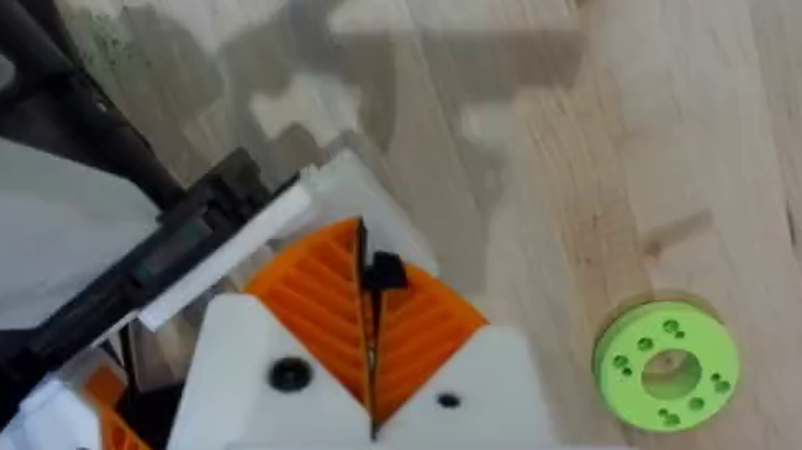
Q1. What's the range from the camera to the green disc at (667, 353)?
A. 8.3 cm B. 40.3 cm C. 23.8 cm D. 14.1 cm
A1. B

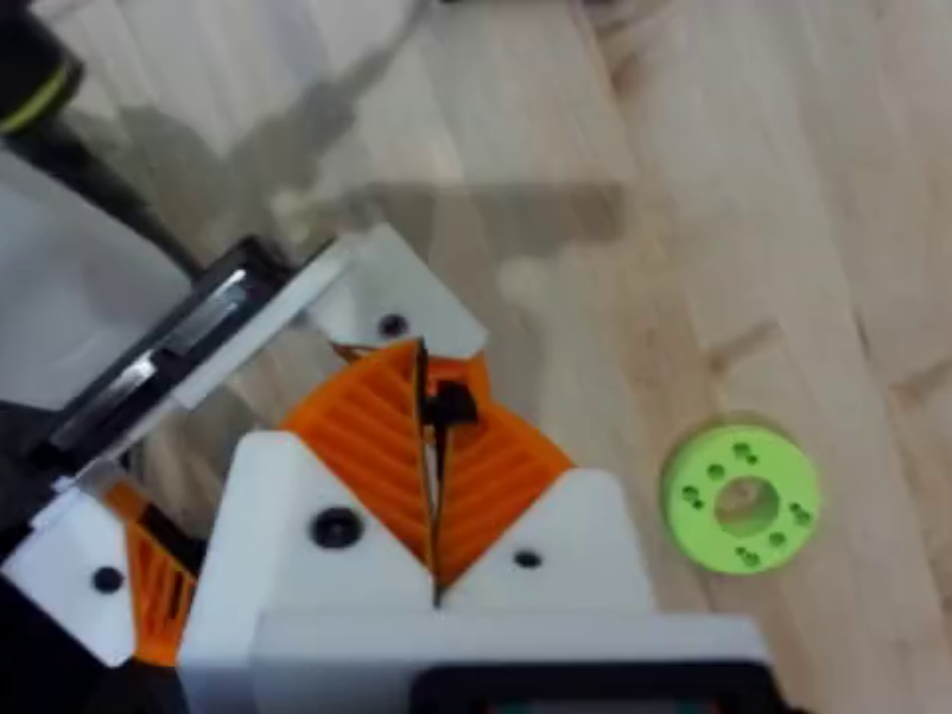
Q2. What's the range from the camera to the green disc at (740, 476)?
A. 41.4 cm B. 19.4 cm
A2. A

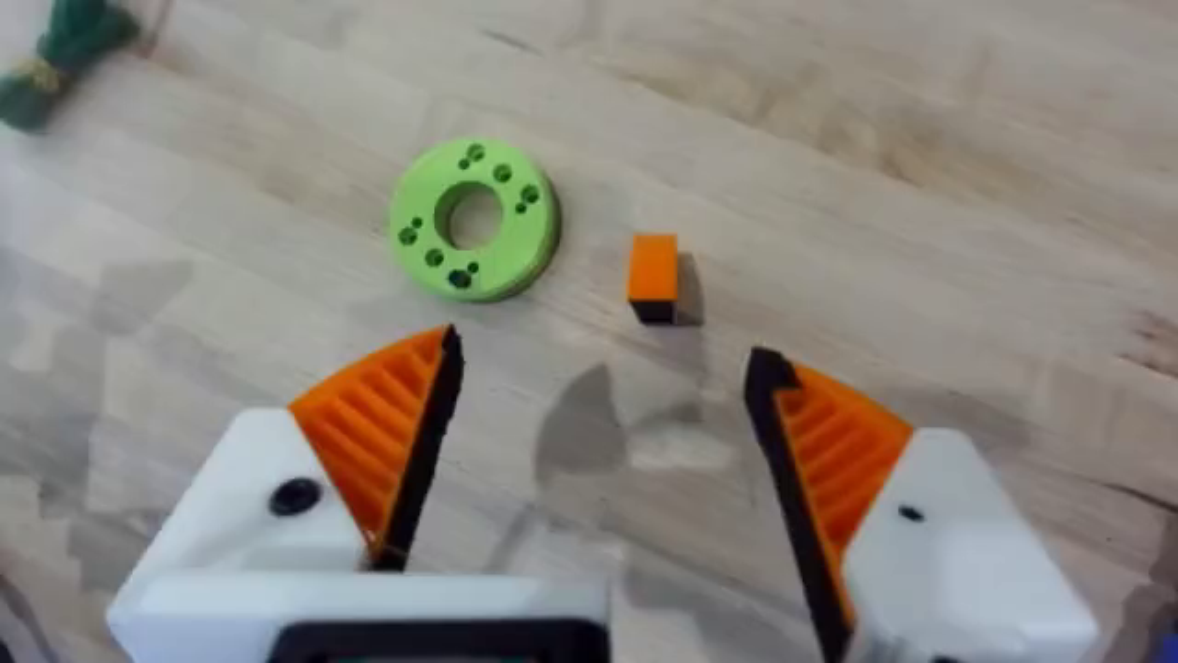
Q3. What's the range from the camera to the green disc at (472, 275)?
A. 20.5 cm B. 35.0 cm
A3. B

